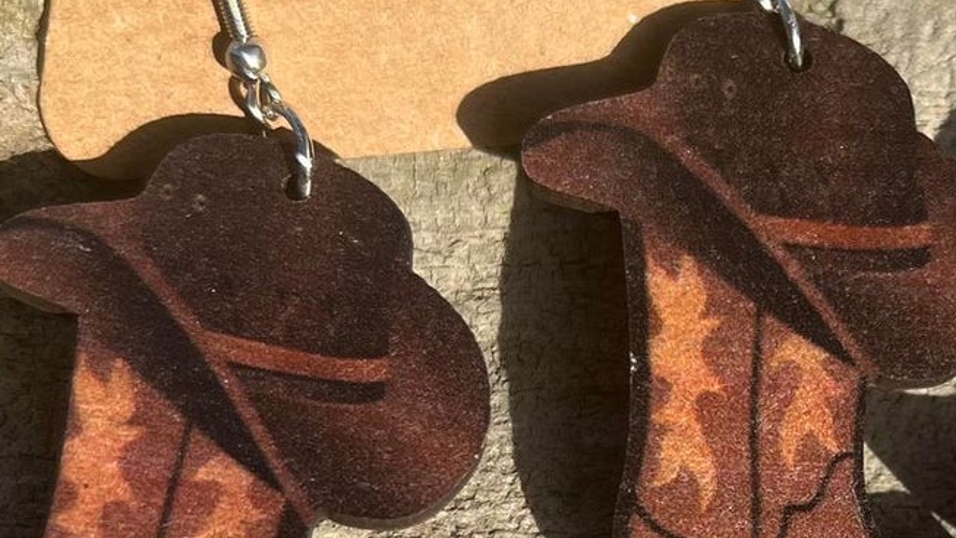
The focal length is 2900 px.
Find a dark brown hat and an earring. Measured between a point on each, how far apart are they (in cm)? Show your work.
Dark brown hat: at (273, 318), depth ≈ 17.6 cm
Earring: at (227, 459), depth ≈ 17.4 cm
Difference in the image plane ≈ 0.9 cm
Depth difference = 17.6 − 17.4 = 0.2 cm
Straight-line distance = √(difference in the image plane² + depth difference²) = √(0.9² + 0.2²) = 0.9 cm
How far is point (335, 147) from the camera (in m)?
0.189
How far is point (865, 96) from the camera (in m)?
0.185
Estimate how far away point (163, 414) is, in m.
0.174
